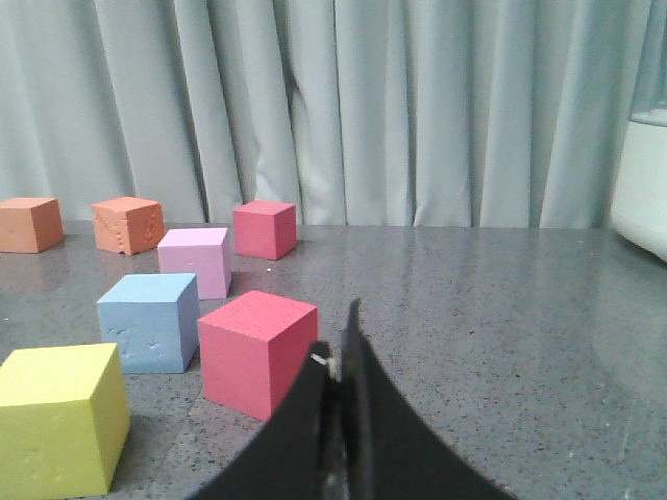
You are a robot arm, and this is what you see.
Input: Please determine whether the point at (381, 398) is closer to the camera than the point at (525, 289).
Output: Yes.
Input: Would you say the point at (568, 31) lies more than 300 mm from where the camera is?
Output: Yes.
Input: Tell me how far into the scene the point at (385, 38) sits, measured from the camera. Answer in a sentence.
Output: In this image, the depth of the point at (385, 38) is roughly 715 mm.
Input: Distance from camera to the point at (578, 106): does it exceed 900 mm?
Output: No.
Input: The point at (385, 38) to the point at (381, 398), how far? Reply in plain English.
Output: Straight-line distance, the point at (385, 38) to the point at (381, 398): 702 mm.
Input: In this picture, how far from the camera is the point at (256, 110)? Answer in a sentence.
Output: Along the camera's viewing axis, the point at (256, 110) is 751 mm out.
